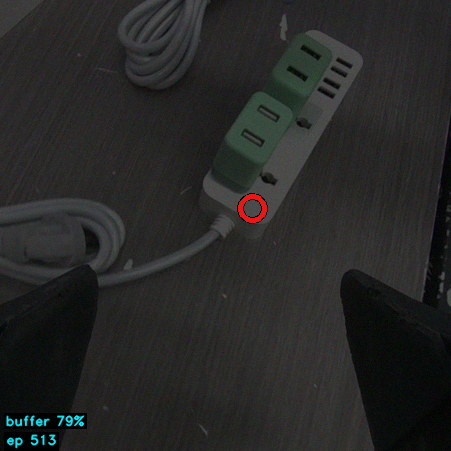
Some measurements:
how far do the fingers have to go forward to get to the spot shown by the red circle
85 mm
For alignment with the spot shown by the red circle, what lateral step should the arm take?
Right by 19 mm
